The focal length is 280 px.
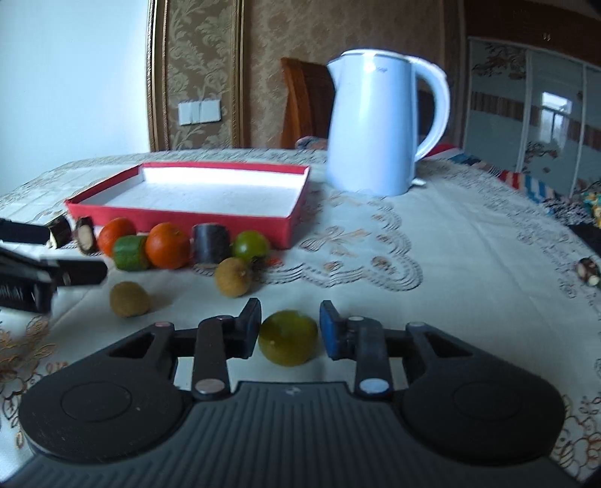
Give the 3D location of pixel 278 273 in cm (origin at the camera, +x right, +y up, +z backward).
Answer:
(-1.1, -3.1, -24.1)

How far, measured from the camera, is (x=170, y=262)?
0.23 m

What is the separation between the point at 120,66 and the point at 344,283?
112.7 centimetres

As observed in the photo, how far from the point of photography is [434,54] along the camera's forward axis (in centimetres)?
193.9

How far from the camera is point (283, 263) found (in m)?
0.25

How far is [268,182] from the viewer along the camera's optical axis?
438 millimetres

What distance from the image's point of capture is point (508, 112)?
7.757 ft

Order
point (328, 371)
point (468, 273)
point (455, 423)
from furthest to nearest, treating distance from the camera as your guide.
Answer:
point (468, 273), point (328, 371), point (455, 423)

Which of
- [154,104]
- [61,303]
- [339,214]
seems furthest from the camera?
[154,104]

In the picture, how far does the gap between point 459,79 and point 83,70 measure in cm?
333.2

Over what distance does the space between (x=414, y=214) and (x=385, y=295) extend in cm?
19.0

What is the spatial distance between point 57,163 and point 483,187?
1.45m

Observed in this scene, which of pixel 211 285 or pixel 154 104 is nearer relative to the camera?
pixel 211 285

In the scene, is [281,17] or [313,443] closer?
[313,443]

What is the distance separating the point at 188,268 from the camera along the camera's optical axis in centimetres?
24.4

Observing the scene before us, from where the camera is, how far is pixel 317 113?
129.1cm

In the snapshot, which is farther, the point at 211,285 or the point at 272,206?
the point at 272,206

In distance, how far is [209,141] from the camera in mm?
1105

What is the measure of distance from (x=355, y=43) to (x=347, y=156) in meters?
1.49

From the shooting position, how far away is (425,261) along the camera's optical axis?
26.0cm

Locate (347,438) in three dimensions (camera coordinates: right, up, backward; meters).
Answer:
(0.010, -0.037, -0.041)

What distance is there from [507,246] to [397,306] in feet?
0.73

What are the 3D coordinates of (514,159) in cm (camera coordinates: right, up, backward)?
(270.6, 94.7, -249.4)
